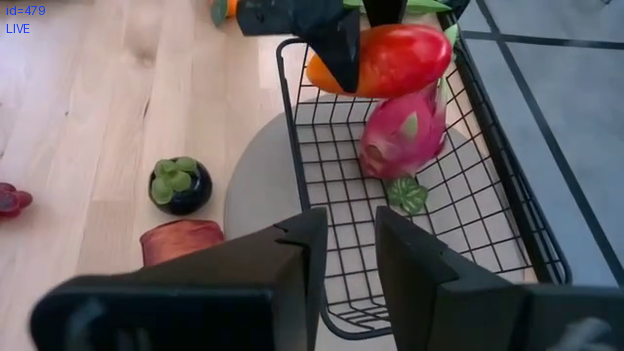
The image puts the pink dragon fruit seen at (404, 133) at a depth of 34 cm.
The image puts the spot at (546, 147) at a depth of 175 cm.
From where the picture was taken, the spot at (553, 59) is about 214 cm away.
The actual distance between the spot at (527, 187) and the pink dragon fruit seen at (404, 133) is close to 20 cm.
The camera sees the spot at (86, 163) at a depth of 36 cm.
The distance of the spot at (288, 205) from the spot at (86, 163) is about 24 cm.
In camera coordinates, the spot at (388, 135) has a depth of 35 cm.
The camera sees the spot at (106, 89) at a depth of 41 cm.
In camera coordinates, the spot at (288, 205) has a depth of 38 cm.
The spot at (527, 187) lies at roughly 40 cm from the camera.
